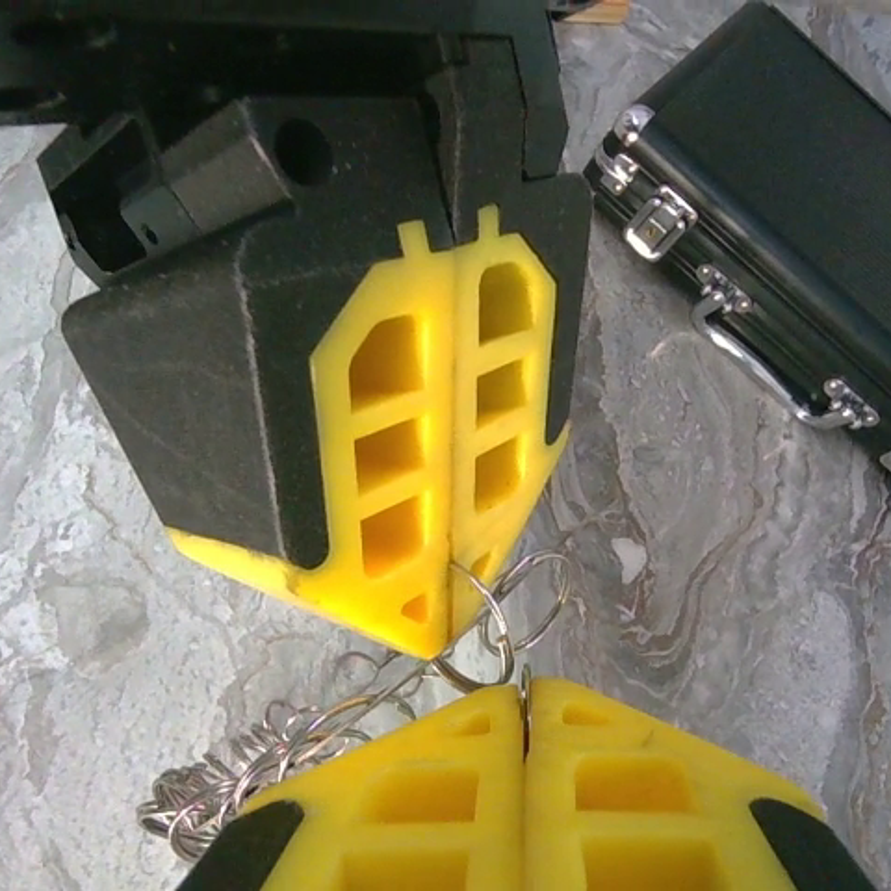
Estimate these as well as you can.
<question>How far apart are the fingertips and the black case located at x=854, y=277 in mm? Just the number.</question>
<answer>362</answer>
